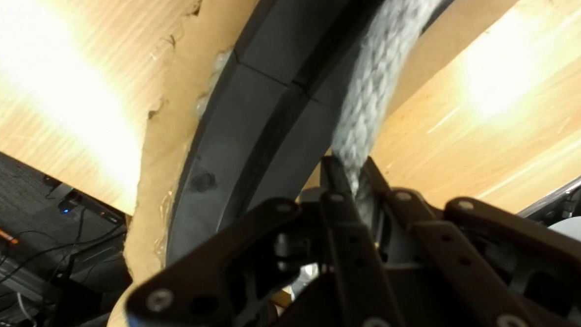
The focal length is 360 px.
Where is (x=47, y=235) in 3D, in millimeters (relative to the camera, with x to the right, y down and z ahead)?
(-962, 285, 1414)

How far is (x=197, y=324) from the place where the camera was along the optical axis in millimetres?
82

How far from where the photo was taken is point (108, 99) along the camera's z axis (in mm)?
225

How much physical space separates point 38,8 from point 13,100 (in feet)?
0.199

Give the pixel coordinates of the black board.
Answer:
(240, 104)

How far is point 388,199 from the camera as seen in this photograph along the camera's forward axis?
0.134m

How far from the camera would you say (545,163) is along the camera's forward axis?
13.88 inches

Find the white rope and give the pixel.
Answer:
(375, 80)

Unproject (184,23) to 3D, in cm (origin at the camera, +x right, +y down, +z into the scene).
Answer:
(-6.0, -7.8, 20.3)

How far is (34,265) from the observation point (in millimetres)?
1471

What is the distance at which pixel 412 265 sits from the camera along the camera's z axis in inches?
3.79

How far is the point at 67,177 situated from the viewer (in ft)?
0.838

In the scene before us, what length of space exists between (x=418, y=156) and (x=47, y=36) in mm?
278

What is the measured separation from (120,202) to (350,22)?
221mm

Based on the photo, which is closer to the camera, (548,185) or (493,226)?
(493,226)

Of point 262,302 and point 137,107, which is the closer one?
point 262,302

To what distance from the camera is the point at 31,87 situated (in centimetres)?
21.2

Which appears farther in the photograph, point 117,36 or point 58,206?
point 58,206

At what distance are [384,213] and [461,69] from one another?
0.626 feet

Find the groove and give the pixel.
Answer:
(273, 138)
